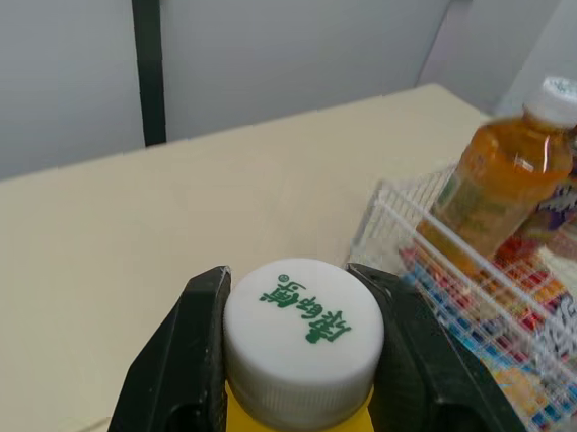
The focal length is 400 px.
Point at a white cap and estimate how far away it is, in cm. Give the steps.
Location: (300, 335)
Edges: (225, 346), (382, 346)
Size in the image = 382 - 225 = 157 px
True size ~ 2.9 cm
Depth = focal length * true size / size in the image = 400 * 2.9 / 157 = 7.4 cm
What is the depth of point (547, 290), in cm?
37.9
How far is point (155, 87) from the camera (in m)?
0.739
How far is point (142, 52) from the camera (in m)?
0.680
